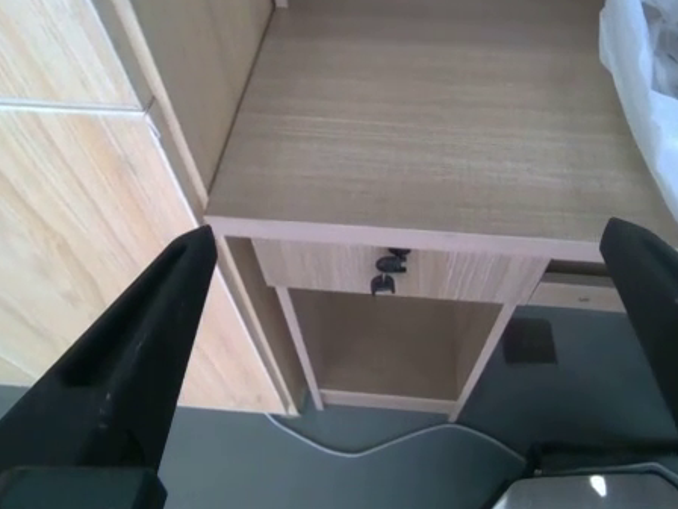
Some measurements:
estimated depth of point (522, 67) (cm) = 53.5
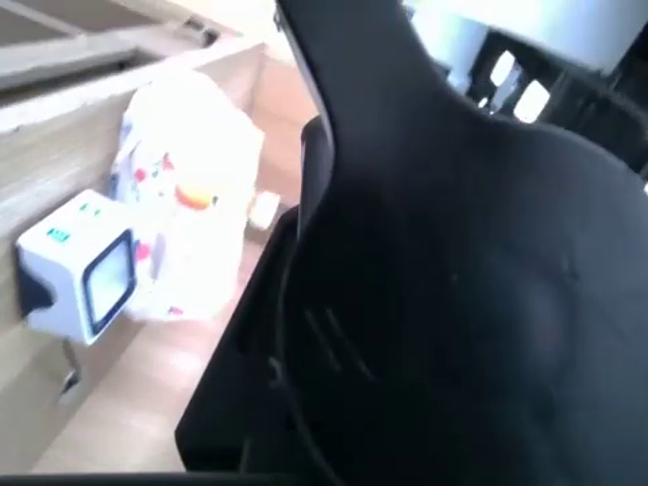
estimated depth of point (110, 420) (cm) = 66.0
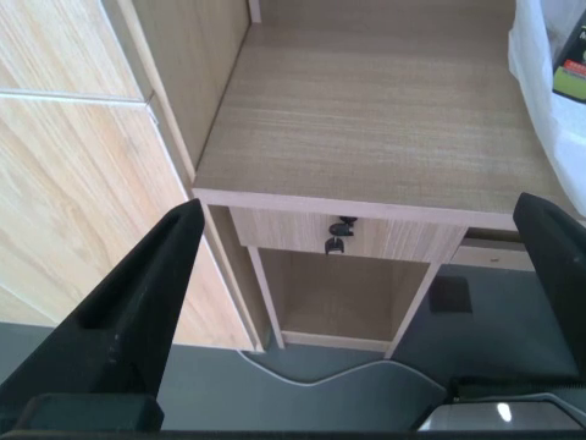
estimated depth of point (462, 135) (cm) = 47.1
